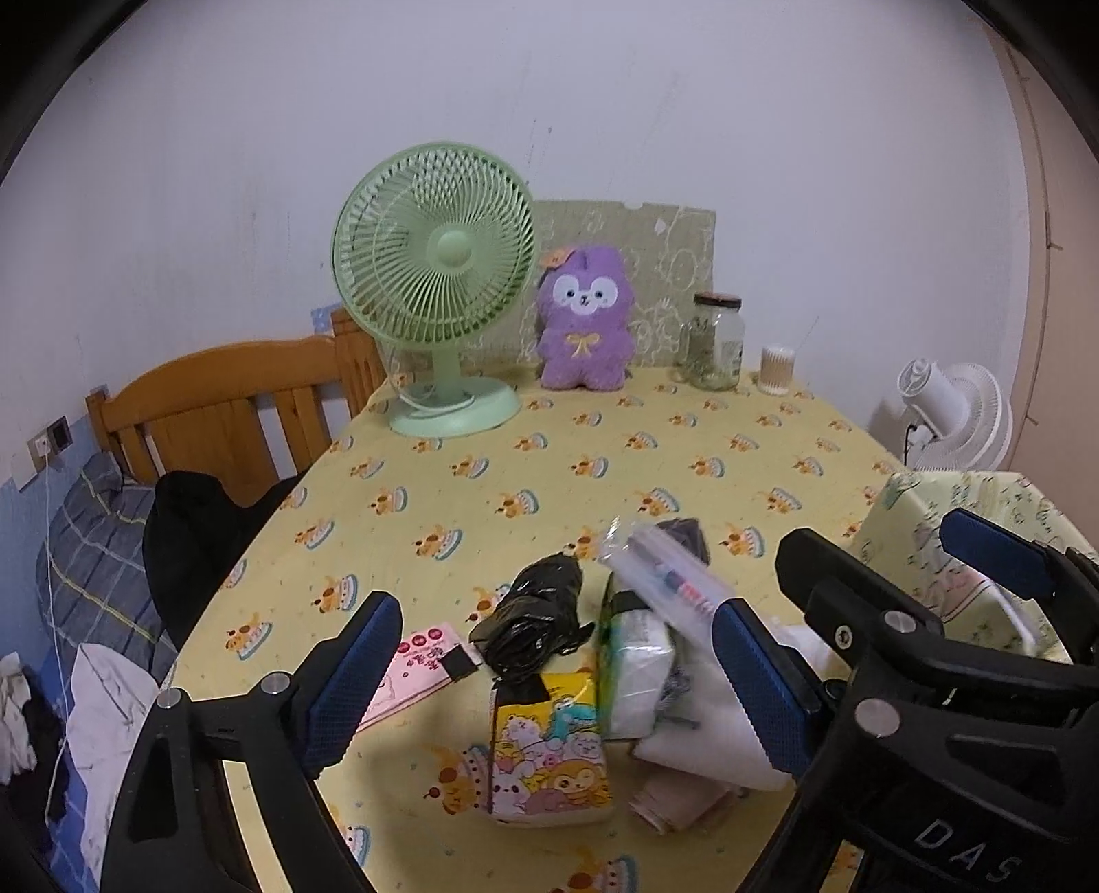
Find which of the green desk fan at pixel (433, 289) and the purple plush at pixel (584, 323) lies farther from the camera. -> purple plush
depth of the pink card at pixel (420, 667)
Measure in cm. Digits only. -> 20.7
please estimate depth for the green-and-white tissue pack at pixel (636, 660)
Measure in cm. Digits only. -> 15.0
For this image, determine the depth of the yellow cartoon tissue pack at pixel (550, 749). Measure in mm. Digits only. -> 154
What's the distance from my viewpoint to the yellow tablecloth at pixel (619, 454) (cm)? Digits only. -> 42.5
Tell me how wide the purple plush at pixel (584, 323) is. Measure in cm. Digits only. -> 13.2
